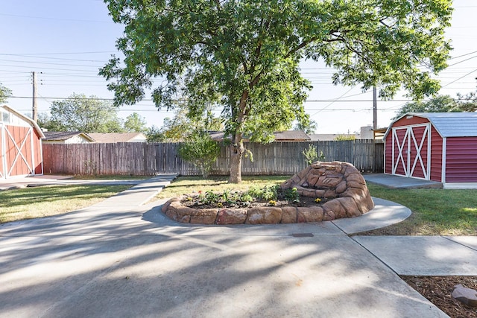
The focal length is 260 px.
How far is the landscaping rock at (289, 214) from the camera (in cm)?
439.3
